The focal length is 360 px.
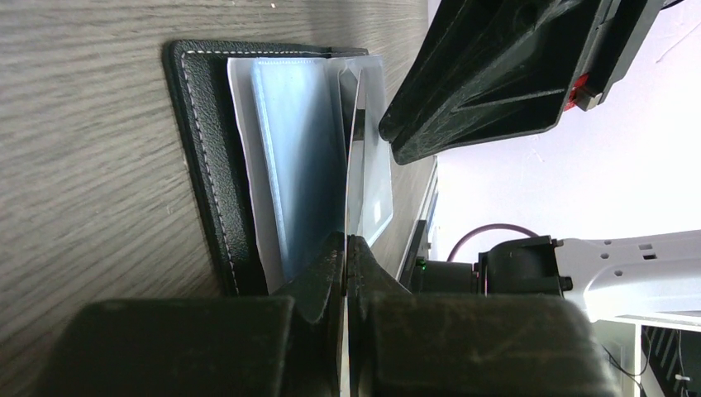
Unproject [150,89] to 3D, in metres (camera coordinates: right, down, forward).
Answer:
(-0.046, -0.025, 0.081)

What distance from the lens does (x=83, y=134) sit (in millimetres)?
67

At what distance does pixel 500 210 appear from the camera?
0.648 meters

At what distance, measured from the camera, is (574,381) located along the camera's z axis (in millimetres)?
29

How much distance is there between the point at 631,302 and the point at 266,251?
0.317 metres

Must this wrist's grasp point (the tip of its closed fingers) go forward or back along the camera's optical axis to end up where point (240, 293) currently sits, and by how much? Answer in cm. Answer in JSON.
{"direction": "back", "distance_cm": 4.0}

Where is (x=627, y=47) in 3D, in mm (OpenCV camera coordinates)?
(112, -62, 144)

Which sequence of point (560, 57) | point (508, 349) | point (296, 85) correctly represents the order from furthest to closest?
point (560, 57) → point (296, 85) → point (508, 349)

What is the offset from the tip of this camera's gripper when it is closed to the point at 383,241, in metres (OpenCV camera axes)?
(0.029, 0.015, 0.140)

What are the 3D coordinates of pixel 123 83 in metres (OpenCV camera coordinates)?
(-0.048, -0.025, 0.075)

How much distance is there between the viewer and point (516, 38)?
0.130 metres

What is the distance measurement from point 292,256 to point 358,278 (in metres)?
0.034

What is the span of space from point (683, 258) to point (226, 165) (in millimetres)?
345

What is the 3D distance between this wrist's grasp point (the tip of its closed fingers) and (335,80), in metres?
0.073

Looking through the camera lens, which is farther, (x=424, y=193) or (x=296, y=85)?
(x=424, y=193)

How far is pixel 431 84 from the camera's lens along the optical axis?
0.163 m

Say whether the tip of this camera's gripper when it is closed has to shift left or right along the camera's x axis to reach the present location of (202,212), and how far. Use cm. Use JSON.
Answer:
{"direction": "left", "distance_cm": 3.8}

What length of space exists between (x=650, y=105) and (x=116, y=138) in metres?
0.655

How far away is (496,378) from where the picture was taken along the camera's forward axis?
0.096ft

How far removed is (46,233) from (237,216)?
0.050m

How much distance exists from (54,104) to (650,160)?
69.5 cm

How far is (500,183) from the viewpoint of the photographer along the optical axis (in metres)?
0.625

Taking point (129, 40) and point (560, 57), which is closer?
point (129, 40)

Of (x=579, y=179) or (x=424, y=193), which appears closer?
(x=424, y=193)

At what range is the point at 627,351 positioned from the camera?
0.747 meters

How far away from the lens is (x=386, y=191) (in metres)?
0.213

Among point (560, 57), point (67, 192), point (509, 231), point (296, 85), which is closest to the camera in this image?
point (67, 192)
